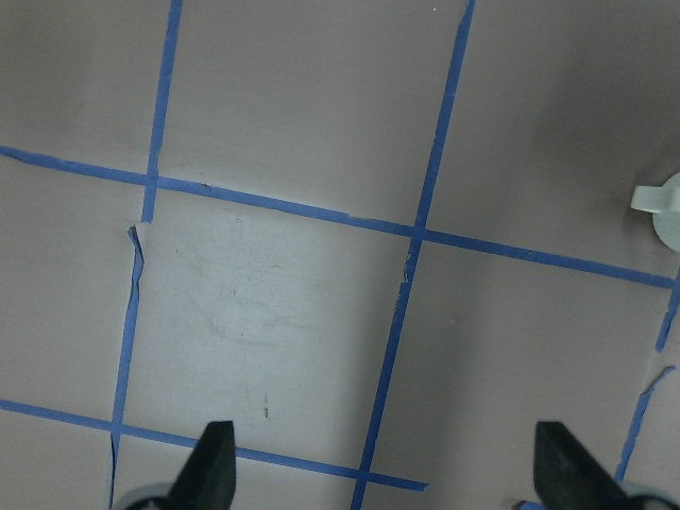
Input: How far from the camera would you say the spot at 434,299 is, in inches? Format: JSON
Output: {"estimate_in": 17.7}
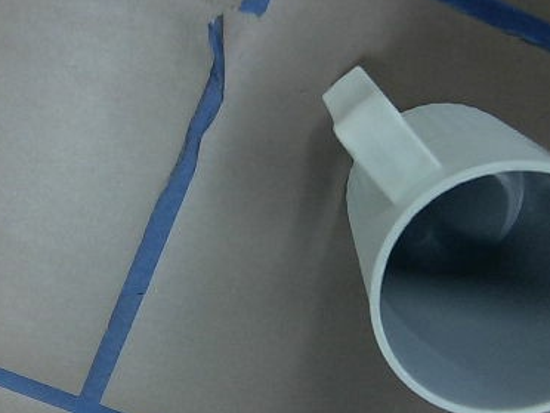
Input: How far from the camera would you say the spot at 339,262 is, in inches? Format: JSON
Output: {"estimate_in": 12.0}
